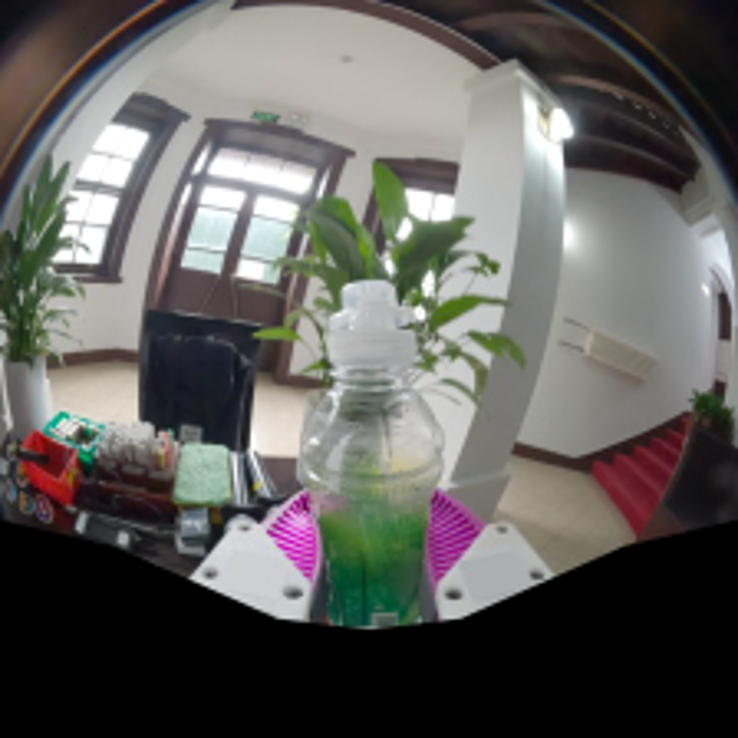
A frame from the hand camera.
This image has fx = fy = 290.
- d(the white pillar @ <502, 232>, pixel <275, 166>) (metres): 3.173
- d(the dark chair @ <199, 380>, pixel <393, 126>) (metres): 3.493
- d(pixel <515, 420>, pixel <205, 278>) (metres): 3.349
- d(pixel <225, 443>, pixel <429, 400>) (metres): 0.841
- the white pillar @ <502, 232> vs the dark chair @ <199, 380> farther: white pillar
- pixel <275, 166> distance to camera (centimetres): 278.7
